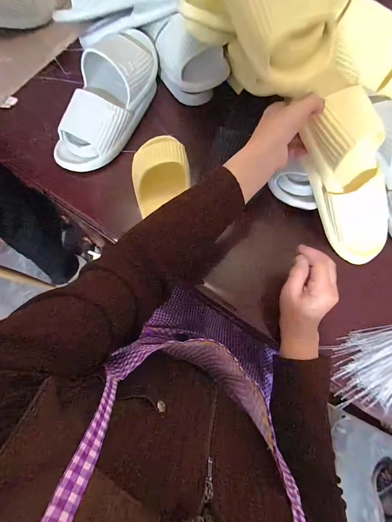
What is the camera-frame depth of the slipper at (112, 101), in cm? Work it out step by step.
Opposite edges: (133, 29), (85, 172)
True size across the view ≈ 28.2 cm
Size in the image = √((133 − 85)² + (172 − 29)²) = 151 px
Focal length ≈ 250 px
Depth = focal length × true size ÷ size in the image = 250 × 28.2 ÷ 151 = 46.7 cm
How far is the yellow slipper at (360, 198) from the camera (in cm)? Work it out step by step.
Opposite edges: (342, 89), (353, 264)
True size across the view ≈ 27.1 cm
Size in the image = √((353 − 342)² + (264 − 89)²) = 175 px
Depth = focal length × true size ÷ size in the image = 250 × 27.1 ÷ 175 = 38.7 cm
